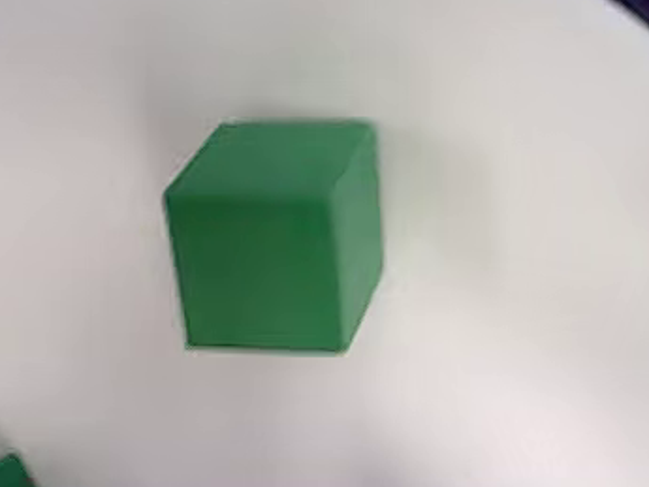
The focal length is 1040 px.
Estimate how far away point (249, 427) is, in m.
0.149
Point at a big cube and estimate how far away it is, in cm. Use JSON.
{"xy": [273, 232], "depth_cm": 11.7}
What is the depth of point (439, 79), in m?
0.125
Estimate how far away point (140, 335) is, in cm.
15.0
